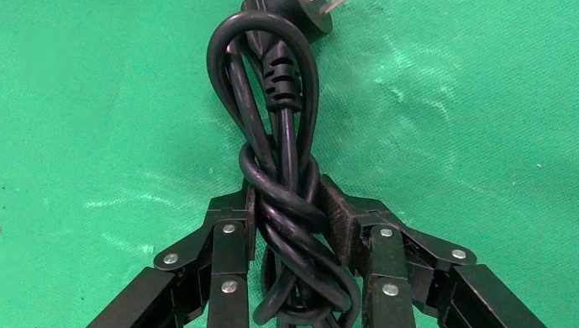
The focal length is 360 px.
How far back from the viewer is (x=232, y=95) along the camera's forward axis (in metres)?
0.14

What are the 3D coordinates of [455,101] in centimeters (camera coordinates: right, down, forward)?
(7.5, -2.8, 17.4)

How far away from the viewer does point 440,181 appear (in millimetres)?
176

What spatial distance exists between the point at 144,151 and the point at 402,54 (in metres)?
0.13

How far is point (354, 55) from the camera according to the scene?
0.17m

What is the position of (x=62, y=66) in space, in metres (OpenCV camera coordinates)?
(-0.110, -0.047, 0.170)

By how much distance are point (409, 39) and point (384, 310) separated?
0.13 m

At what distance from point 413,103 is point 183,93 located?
0.11 meters

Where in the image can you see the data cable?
(281,185)

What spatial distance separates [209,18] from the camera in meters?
0.17

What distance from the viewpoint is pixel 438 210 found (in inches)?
6.94

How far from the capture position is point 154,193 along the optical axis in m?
0.17

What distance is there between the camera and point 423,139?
0.575ft

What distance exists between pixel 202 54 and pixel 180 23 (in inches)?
0.68

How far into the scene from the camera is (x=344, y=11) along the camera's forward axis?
0.571 ft
